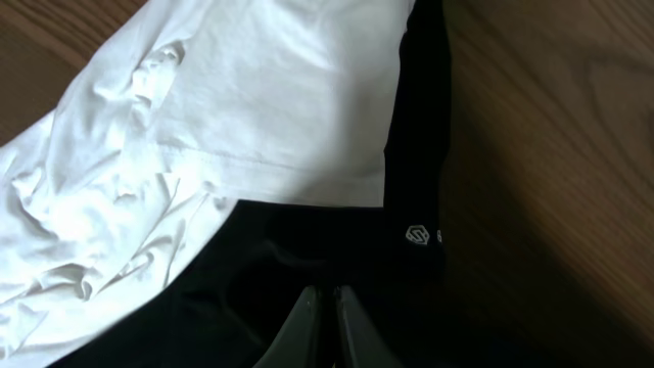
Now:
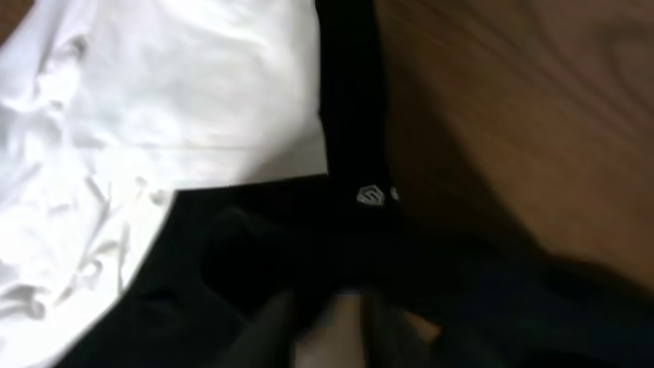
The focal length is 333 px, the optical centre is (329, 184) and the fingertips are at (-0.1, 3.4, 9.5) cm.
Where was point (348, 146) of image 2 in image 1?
[405, 185]
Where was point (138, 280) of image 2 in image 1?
[183, 276]
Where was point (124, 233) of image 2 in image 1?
[179, 230]
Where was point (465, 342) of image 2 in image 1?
out of view
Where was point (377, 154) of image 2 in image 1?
[429, 197]
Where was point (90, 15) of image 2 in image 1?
[194, 23]
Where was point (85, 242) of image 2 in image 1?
[143, 233]
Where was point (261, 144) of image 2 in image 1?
[326, 169]
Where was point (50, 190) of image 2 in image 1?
[122, 179]
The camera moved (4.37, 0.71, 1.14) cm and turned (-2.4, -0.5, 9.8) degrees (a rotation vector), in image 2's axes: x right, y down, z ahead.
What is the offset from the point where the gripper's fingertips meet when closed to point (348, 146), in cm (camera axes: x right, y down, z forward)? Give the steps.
Match in image 1: (405, 185)
Lens distortion: small
Corrected for the turn = (405, 185) rotated by (2.4, 0.5, -9.8) degrees = (406, 158)
Shift in x = 406 - 348 = 58 px
Pixels from centre = 406 - 329 = 77 px
Depth = (focal length * move right - pixels from centre * move ahead) / shift = (333 * 4.37 - 77 * 1.14) / 58 = (1455.21 - 87.78) / 58 = 1367.43 / 58 = 23.6 cm
Right of the camera = (x - centre x) * depth / focal length = (348 - 329) * 23.6 / 333 = 1.3 cm
Down from the camera = (y - centre y) * depth / focal length = (146 - 184) * 23.6 / 333 = -2.7 cm
Offset = (right, down, depth) - fingertips = (1.3, -2.7, 23.6) - (-0.1, 3.4, 9.5) = (1.4, -6.1, 14.1) cm
Is that point where the fingertips would close? no
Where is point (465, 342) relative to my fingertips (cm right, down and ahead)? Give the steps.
Match in image 1: out of view, so can't triangulate
Depth by eye ~ 26.6 cm
Right of the camera ~ 10.9 cm
Down from the camera ~ 12.8 cm
Offset = (right, down, depth) - fingertips = (10.9, 12.8, 26.6) - (-0.1, 3.4, 9.5) = (11.0, 9.4, 17.1) cm
Is that point where the fingertips would close? no
